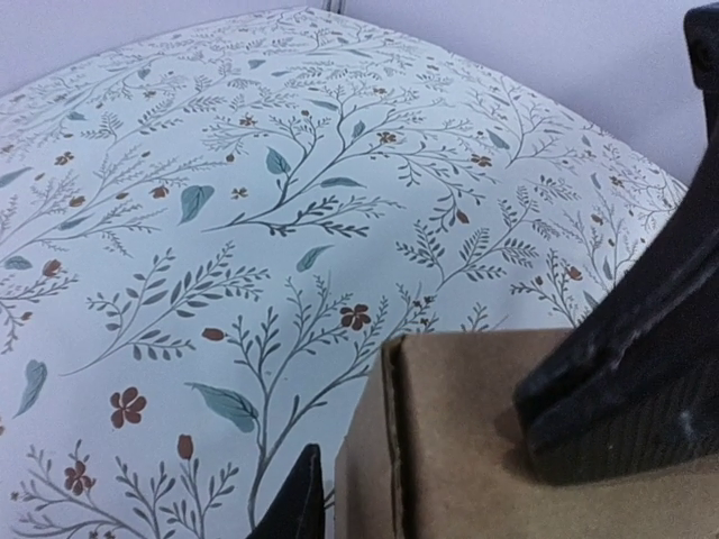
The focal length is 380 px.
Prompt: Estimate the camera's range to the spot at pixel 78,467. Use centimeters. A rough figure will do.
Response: 10

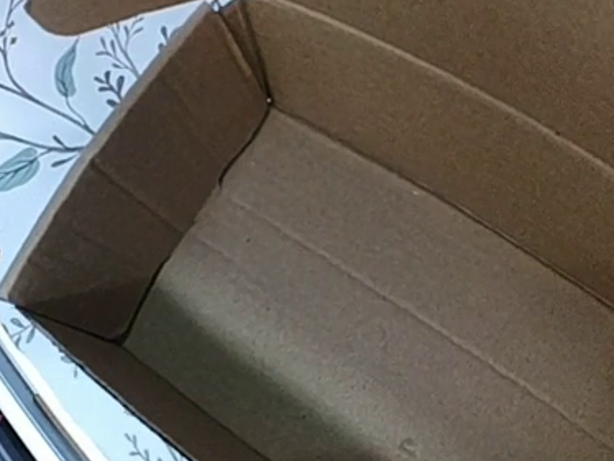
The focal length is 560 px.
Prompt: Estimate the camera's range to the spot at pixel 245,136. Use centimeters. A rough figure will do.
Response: 17

